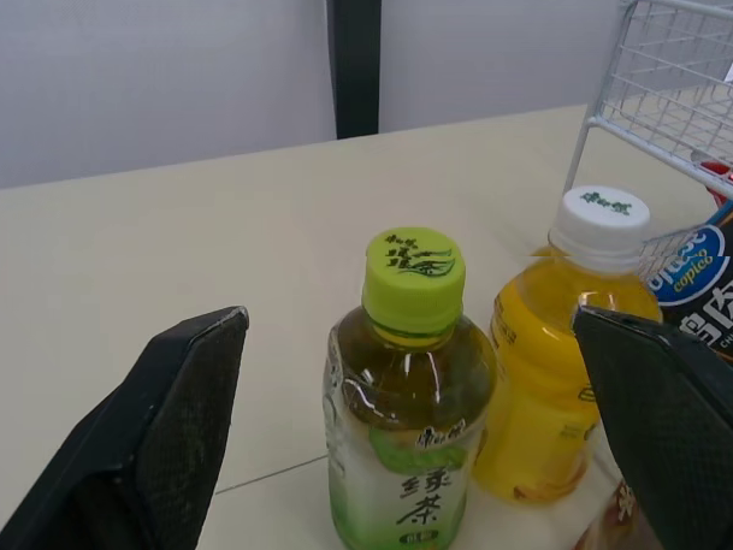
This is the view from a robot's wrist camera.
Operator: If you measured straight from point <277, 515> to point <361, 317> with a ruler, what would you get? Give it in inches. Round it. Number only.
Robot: 5
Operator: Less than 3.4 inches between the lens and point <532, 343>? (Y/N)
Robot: N
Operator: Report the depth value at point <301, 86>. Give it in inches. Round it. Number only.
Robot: 26
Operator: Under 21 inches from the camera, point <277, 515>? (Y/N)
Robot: Y
